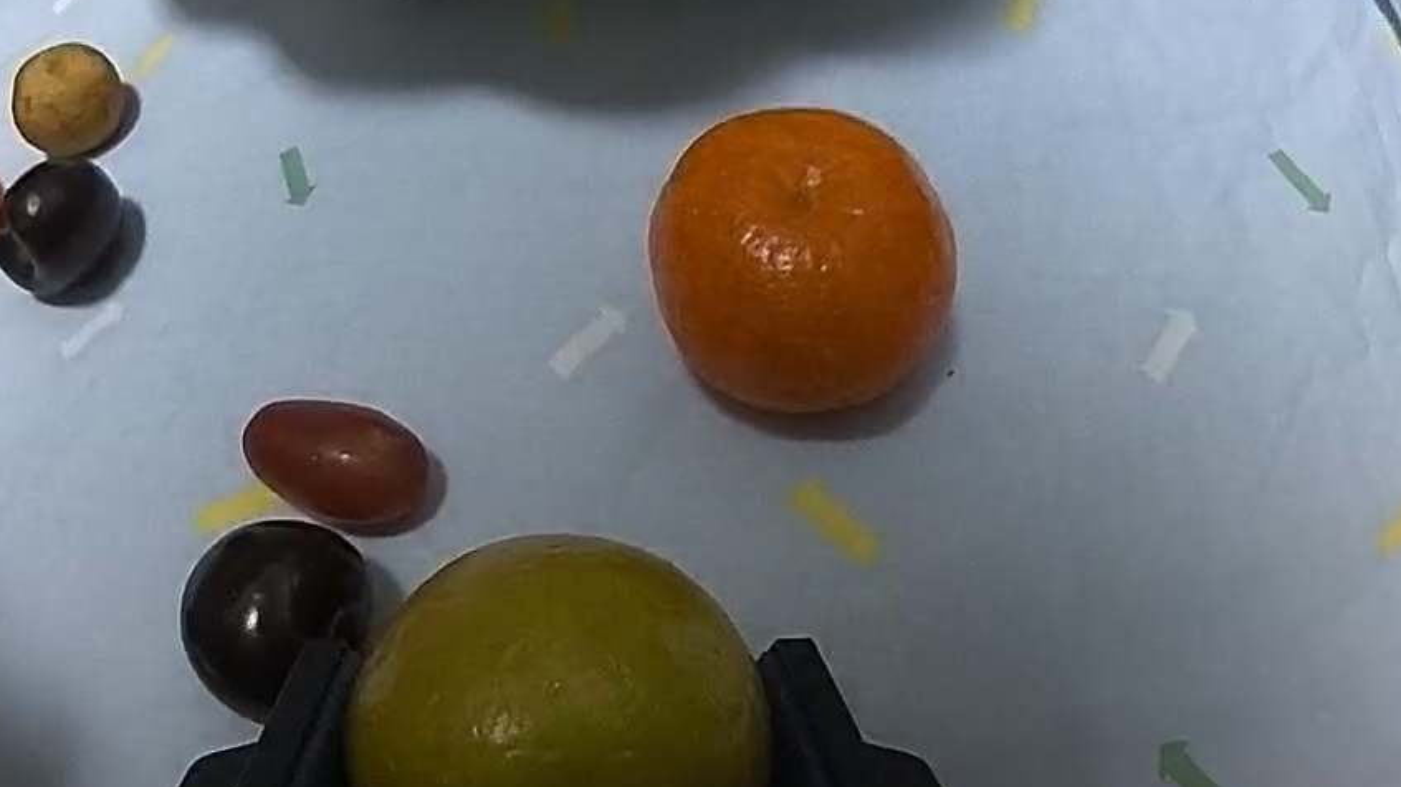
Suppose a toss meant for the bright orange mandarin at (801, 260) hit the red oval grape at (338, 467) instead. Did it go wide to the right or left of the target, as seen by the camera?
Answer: left
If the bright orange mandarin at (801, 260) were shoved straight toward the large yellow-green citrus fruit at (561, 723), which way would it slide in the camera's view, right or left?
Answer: left
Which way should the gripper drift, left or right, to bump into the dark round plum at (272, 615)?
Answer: left
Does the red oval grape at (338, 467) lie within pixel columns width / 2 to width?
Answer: no
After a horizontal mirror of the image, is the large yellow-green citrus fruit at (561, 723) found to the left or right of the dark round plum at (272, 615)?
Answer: left
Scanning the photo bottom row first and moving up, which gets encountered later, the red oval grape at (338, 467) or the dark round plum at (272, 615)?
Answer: the red oval grape
